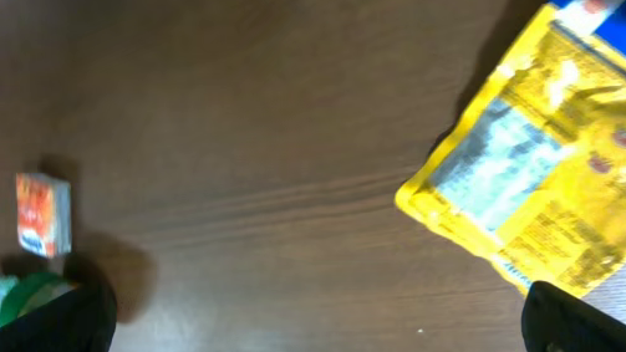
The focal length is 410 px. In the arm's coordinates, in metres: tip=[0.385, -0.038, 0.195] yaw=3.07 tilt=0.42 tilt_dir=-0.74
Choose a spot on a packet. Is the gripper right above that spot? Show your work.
Packet: at (571, 163)
Where the gripper would land: (410, 159)
Offset right in the image ≈ 0.092 m
Offset up in the image ≈ 0.010 m
Image right, in the arm's axes = (cos(yaw), sin(yaw)) = (cos(3.07), sin(3.07)) = (-0.997, 0.072)
Image up, in the arm's axes = (-sin(yaw), cos(yaw)) = (-0.072, -0.997)
Move = offset right * image right + offset up * image up = 0.092 * (-0.997, 0.072) + 0.010 * (-0.072, -0.997) = (-0.092, -0.003) m
Target = tip + move = (0.385, -0.038) + (-0.092, -0.003) = (0.293, -0.041) m
Distance to move = sqrt((-0.092)^2 + (-0.003)^2) = 0.092 m
Lined up (within 0.02 m)? 0.092 >= 0.02, so no
